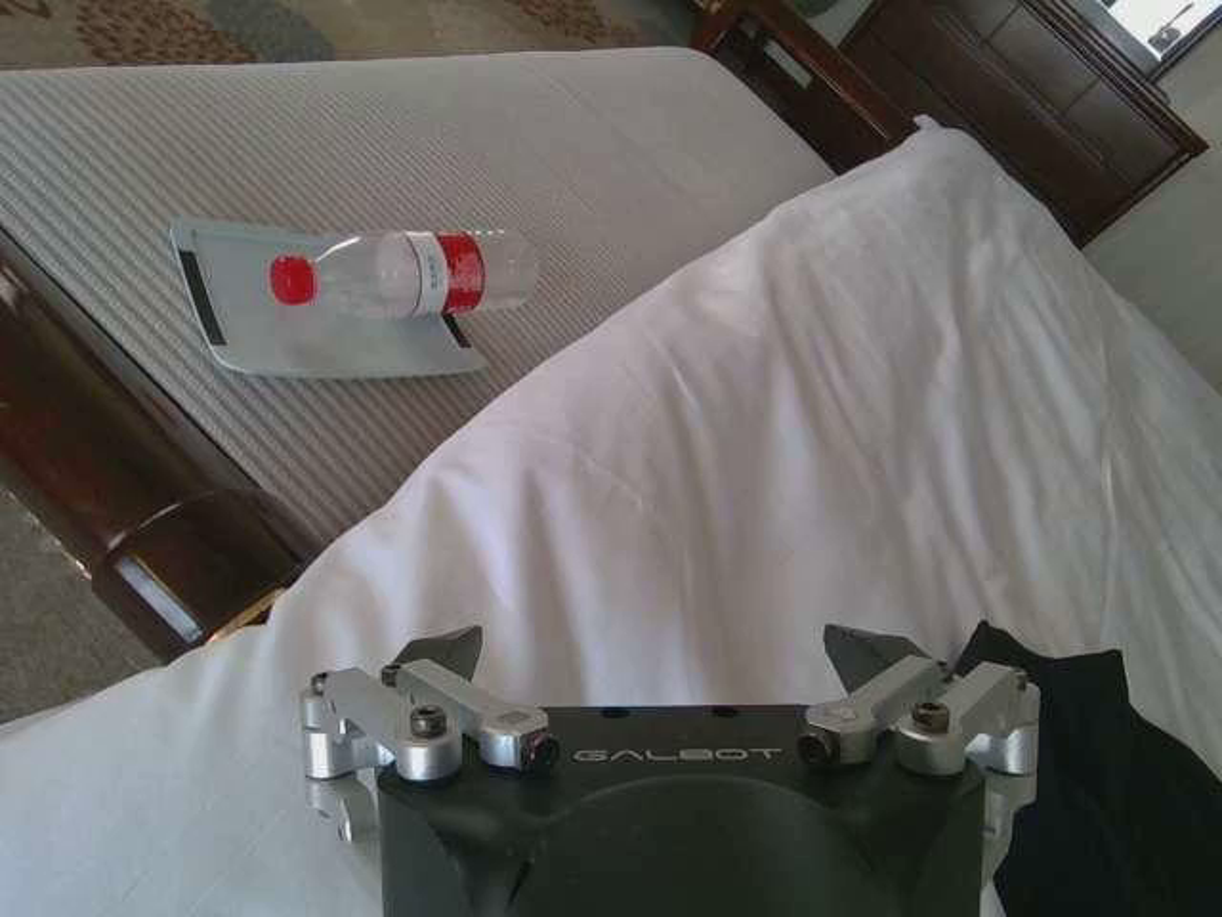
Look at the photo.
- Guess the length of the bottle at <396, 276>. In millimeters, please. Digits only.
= 210
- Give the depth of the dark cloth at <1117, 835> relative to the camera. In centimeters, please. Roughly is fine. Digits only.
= 34
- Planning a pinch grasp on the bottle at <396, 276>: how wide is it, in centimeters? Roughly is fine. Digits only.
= 6
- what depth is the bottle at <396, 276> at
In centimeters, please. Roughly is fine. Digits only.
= 55
